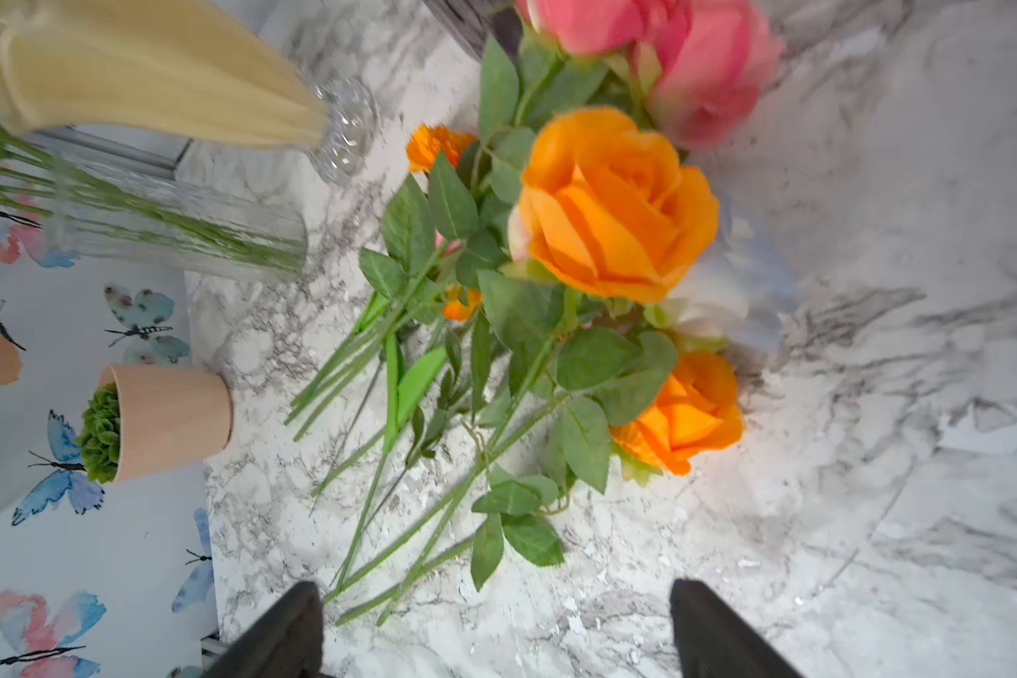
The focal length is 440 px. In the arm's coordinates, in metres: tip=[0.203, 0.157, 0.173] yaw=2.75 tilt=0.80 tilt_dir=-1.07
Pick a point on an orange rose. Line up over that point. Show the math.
Orange rose: at (693, 420)
Where the gripper would land: (695, 468)
Offset right in the image ≈ 0.010 m
Offset up in the image ≈ 0.028 m
Image right, in the arm's axes = (cos(yaw), sin(yaw)) = (cos(2.75), sin(2.75)) = (-0.924, 0.382)
Image up, in the arm's axes = (-sin(yaw), cos(yaw)) = (-0.382, -0.924)
Move = offset right · image right + offset up · image up = 0.010 · (-0.924, 0.382) + 0.028 · (-0.382, -0.924) = (-0.020, -0.022) m
New position = tip + move = (0.203, 0.157) + (-0.020, -0.022) = (0.183, 0.135) m
Length of the move = √((-0.020)² + (-0.022)²) = 0.030 m
Lined up before moving (within 0.02 m)? 0.030 ≥ 0.02, so no
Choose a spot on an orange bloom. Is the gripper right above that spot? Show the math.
Orange bloom: at (458, 311)
Where the gripper would land: (695, 468)
Offset right in the image ≈ -0.144 m
Offset up in the image ≈ 0.083 m
Image right, in the arm's axes = (cos(yaw), sin(yaw)) = (cos(2.75), sin(2.75)) = (-0.924, 0.382)
Image up, in the arm's axes = (-sin(yaw), cos(yaw)) = (-0.382, -0.924)
Move = offset right · image right + offset up · image up = -0.144 · (-0.924, 0.382) + 0.083 · (-0.382, -0.924) = (0.101, -0.132) m
New position = tip + move = (0.203, 0.157) + (0.101, -0.132) = (0.304, 0.025) m
Length of the move = √(0.101² + (-0.132)²) = 0.166 m
Lined up (within 0.02 m)? 0.166 ≥ 0.02, so no
